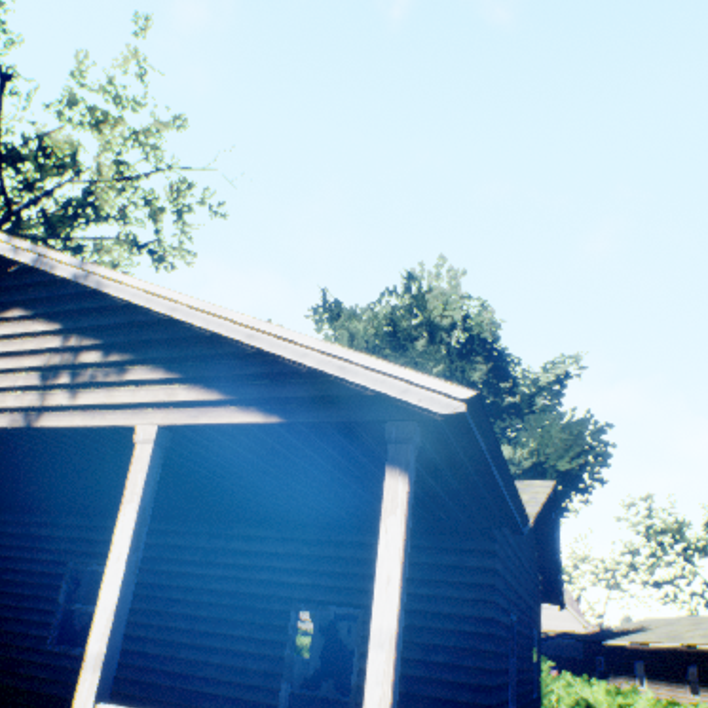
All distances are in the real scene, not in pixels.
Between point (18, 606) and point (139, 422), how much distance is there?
834 centimetres

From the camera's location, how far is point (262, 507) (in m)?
8.88

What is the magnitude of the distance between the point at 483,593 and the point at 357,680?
2.30 m

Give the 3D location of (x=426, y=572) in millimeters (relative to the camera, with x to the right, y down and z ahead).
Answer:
(1104, 3412, 9074)

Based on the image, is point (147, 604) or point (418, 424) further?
point (147, 604)

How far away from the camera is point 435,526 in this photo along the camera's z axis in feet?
28.6

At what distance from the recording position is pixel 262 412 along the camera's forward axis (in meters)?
5.36

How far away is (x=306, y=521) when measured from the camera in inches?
374

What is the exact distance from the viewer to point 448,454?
5499 millimetres

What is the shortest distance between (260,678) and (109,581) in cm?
518

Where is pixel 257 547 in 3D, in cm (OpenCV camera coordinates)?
(-169, 341, 1019)

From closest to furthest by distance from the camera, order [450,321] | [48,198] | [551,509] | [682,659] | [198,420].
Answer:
[198,420], [551,509], [48,198], [682,659], [450,321]

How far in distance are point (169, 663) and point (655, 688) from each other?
110 feet

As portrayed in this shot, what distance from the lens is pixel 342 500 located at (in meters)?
7.77

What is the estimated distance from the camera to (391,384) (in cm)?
446

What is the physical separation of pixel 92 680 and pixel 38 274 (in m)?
4.76

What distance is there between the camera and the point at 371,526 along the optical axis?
9312 millimetres

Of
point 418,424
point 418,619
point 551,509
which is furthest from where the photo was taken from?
point 551,509

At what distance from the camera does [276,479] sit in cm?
712

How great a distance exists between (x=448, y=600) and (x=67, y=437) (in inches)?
229

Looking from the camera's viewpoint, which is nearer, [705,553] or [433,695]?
[433,695]

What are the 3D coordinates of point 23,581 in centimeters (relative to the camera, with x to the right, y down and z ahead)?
(-659, 459, 1152)

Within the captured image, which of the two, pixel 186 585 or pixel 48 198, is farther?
pixel 48 198
